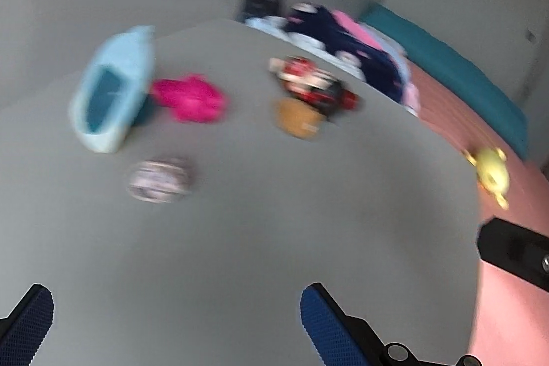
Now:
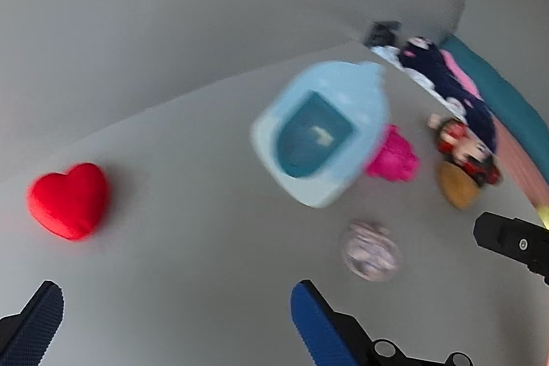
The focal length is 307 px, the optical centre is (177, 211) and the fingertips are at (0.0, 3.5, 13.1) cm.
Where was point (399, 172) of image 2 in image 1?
[201, 111]
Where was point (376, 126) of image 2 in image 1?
[143, 74]
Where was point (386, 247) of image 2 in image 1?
[171, 172]
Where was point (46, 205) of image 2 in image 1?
out of view
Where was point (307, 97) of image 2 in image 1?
[103, 69]
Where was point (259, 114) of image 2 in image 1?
[73, 92]
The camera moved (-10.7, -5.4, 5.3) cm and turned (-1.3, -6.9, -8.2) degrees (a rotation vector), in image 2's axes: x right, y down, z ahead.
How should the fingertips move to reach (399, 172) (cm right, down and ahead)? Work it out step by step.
In image 1: (201, 111)
Lens distortion: too large to triangulate
Estimated depth ≈ 18.9 cm
Right of the camera ≈ 17.1 cm
Down from the camera ≈ -3.0 cm
Offset = (right, down, depth) - fingertips = (17.1, -3.0, 18.9) - (0.0, 3.5, 13.1) = (17.1, -6.5, 5.8) cm
Between the fingers? no
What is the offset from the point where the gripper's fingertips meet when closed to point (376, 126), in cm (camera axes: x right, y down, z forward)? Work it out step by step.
In image 1: (143, 74)
Lens distortion: too large to triangulate
Estimated depth ≈ 15.2 cm
Right of the camera ≈ 12.0 cm
Down from the camera ≈ -5.2 cm
Offset = (right, down, depth) - fingertips = (12.0, -5.2, 15.2) - (0.0, 3.5, 13.1) = (12.0, -8.7, 2.1) cm
Between the fingers? no
